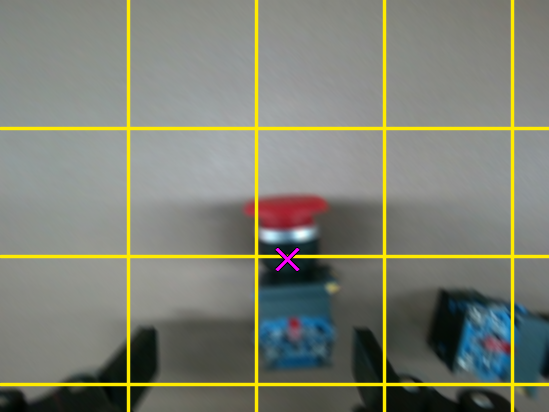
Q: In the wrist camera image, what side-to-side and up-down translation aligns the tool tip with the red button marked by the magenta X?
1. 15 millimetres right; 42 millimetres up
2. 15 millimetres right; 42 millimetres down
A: 1.
